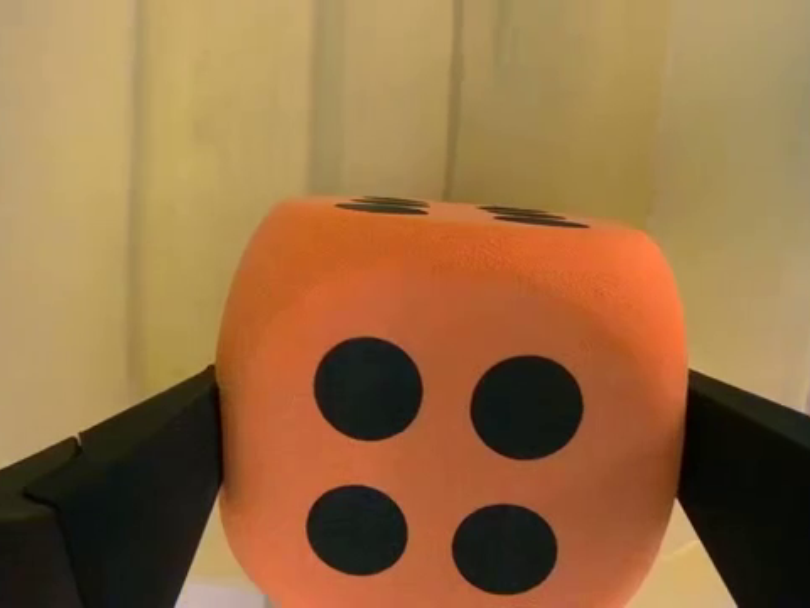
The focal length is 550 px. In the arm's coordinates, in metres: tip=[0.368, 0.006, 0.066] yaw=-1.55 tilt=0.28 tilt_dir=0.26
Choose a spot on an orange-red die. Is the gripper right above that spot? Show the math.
Orange-red die: at (454, 365)
Where the gripper would land: (449, 398)
Gap right in the picture: about 0.000 m
Gap up in the picture: about 0.011 m
Picture right, in the arm's axes = (cos(yaw), sin(yaw)) = (cos(-1.55), sin(-1.55)) = (0.021, -1.000)
Picture up, in the arm's axes = (-sin(yaw), cos(yaw)) = (1.000, 0.021)
Move = gap right * picture right + gap up * picture up = 0.000 * (0.021, -1.000) + 0.011 * (1.000, 0.021) = (0.011, 0.000) m
Target = tip + move = (0.368, 0.006) + (0.011, 0.000) = (0.379, 0.006) m
Distance to move = sqrt(0.011^2 + 0.000^2) = 0.011 m
Lined up (within 0.02 m)? 0.011 < 0.02, so yes
